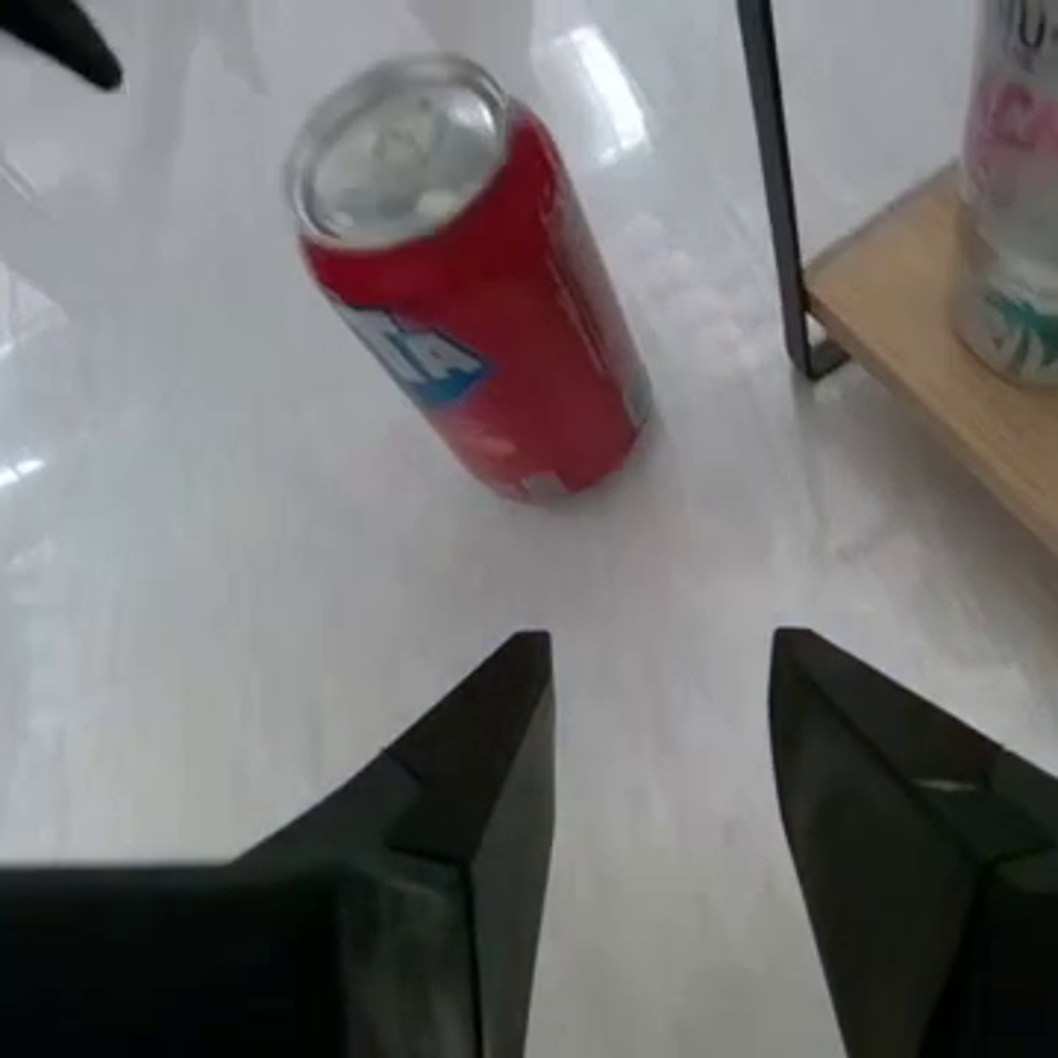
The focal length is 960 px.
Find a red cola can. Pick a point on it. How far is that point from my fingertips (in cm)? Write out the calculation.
Where the fingertips would meet: pixel (658, 689), depth ≈ 10.9 cm
Red cola can: pixel (448, 248), depth ≈ 19.9 cm
Forward = object depth - fingertip depth = 19.9 - 10.9 = 9.0 cm
Right of the fingertips ≈ -3.5 cm
Down from the fingertips ≈ -7.6 cm
Total distance = √(forward² + right² + down²) = √(9.0² + (-3.5)² + (-7.6)²) = 12.3 cm
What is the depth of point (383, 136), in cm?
20.8
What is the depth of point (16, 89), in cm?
49.9
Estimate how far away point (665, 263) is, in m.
0.336
